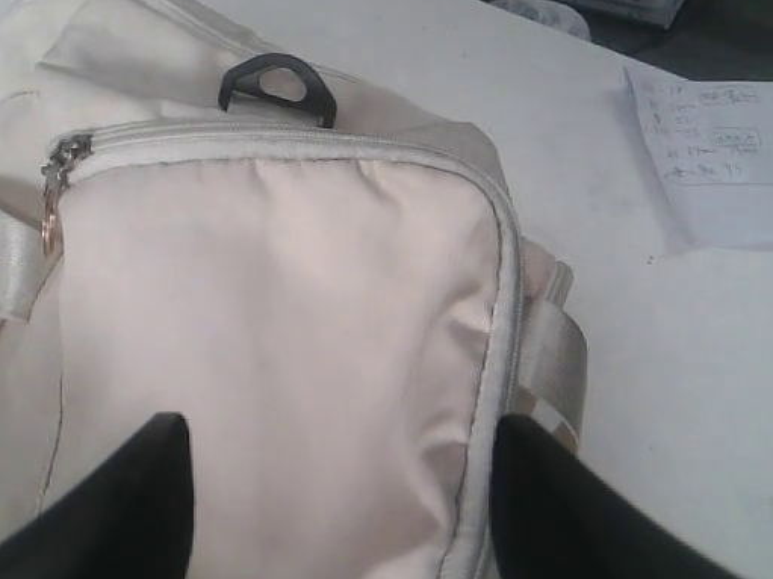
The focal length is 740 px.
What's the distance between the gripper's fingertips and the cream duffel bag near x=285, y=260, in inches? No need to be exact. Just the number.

6

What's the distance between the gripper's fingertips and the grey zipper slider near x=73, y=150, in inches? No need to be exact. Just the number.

8

